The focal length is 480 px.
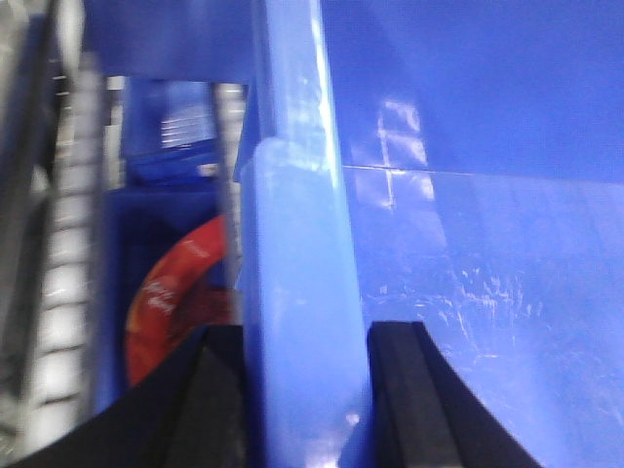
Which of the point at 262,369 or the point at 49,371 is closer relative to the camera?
the point at 262,369

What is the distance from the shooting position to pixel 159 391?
0.080 m

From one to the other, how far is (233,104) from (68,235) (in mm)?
181

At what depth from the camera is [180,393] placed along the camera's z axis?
0.261 ft

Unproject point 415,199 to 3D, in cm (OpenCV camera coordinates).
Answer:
(7.8, -0.9, 32.0)

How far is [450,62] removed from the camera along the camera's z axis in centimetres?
25.3

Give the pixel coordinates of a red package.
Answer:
(166, 302)

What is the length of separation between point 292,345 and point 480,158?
0.920ft

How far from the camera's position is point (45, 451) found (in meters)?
0.064

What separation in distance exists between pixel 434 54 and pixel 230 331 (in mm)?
200

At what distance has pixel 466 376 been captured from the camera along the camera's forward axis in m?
0.280

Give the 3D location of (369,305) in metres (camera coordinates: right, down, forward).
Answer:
(0.041, 0.054, 0.284)

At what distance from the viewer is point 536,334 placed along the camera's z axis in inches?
11.80

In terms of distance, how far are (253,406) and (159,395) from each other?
0.054 ft

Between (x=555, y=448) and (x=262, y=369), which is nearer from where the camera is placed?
(x=262, y=369)

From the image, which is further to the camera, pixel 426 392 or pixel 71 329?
pixel 71 329

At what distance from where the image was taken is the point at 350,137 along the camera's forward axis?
1.019ft

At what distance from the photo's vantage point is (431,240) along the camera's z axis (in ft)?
1.016
